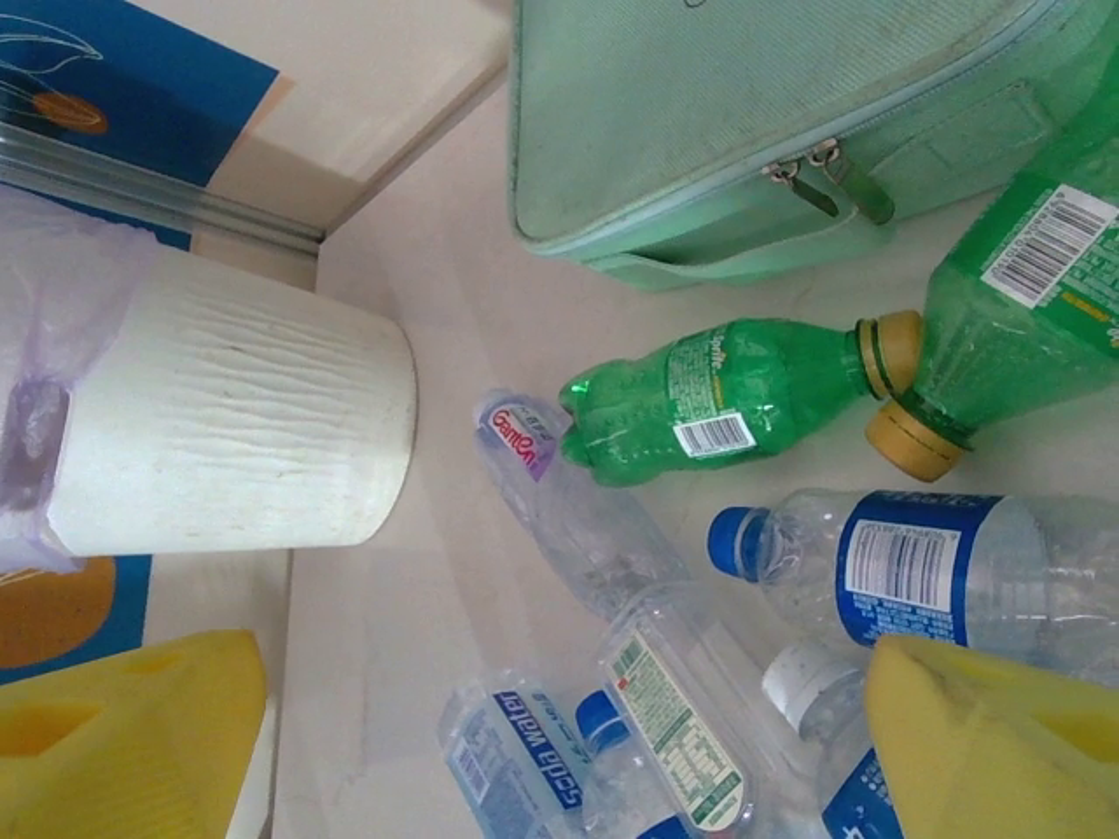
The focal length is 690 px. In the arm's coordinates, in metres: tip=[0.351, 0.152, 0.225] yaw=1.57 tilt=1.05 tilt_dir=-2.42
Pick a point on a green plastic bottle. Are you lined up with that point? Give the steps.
Green plastic bottle: at (736, 392)
Going straight down, the gripper lands at: (982, 627)
Gap right in the picture ~ -0.077 m
Gap up in the picture ~ 0.085 m
Picture right, in the arm's axes = (cos(yaw), sin(yaw)) = (cos(1.57), sin(1.57)) = (0.001, 1.000)
Picture up, in the arm's axes = (-sin(yaw), cos(yaw)) = (-1.000, 0.001)
Move = gap right * picture right + gap up * picture up = -0.077 * (0.001, 1.000) + 0.085 * (-1.000, 0.001) = (-0.085, -0.077) m
New position = tip + move = (0.351, 0.152) + (-0.085, -0.077) = (0.266, 0.075) m
Distance to move = sqrt((-0.085)**2 + (-0.077)**2) = 0.115 m
Lined up (within 0.02 m)? 0.115 >= 0.02, so no
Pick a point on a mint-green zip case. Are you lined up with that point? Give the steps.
Mint-green zip case: at (701, 140)
Going straight down, the gripper lands at: (982, 627)
Gap right in the picture ~ -0.062 m
Gap up in the picture ~ 0.174 m
Picture right, in the arm's axes = (cos(yaw), sin(yaw)) = (cos(1.57), sin(1.57)) = (0.001, 1.000)
Picture up, in the arm's axes = (-sin(yaw), cos(yaw)) = (-1.000, 0.001)
Move = gap right * picture right + gap up * picture up = -0.062 * (0.001, 1.000) + 0.174 * (-1.000, 0.001) = (-0.174, -0.062) m
New position = tip + move = (0.351, 0.152) + (-0.174, -0.062) = (0.177, 0.090) m
Distance to move = sqrt((-0.174)**2 + (-0.062)**2) = 0.185 m
Lined up (within 0.02 m)? 0.185 >= 0.02, so no
